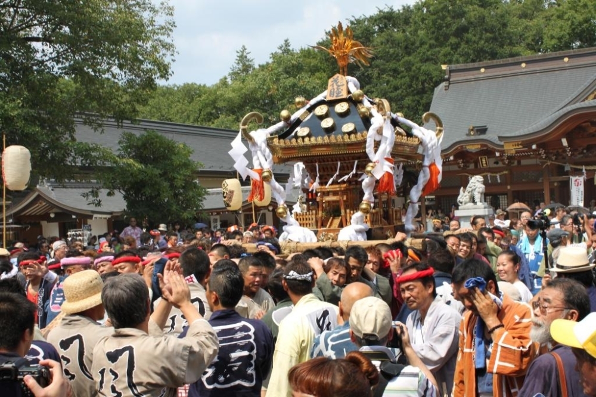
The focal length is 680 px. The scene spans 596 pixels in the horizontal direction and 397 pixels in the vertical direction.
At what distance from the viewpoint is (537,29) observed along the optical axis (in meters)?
35.4

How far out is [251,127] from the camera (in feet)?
93.5

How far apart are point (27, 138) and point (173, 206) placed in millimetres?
4037

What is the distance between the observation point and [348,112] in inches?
386

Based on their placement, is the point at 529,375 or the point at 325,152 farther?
the point at 325,152

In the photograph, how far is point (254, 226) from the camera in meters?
13.0

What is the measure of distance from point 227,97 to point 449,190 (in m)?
15.6

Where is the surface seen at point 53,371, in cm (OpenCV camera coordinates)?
(-89, 63, 249)

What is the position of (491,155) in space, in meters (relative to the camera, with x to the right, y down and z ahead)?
(5.54, -1.23, 19.52)

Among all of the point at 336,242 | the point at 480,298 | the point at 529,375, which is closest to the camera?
the point at 529,375

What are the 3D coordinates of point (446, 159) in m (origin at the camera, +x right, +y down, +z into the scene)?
(4.29, -1.13, 19.78)

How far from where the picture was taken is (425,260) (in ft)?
18.2

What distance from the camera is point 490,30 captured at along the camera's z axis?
3300cm

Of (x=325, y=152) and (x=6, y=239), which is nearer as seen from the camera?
(x=325, y=152)

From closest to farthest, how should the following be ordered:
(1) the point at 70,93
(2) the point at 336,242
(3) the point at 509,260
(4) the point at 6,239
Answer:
1. (3) the point at 509,260
2. (2) the point at 336,242
3. (1) the point at 70,93
4. (4) the point at 6,239

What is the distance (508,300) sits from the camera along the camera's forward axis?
3504 millimetres

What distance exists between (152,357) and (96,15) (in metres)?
13.3

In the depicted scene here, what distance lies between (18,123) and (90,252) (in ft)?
20.1

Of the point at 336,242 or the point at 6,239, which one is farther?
the point at 6,239

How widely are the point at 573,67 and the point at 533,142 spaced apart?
26.3 ft

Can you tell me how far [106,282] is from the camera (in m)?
3.11

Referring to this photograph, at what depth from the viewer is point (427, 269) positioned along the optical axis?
13.5 feet

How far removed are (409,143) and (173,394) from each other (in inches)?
292
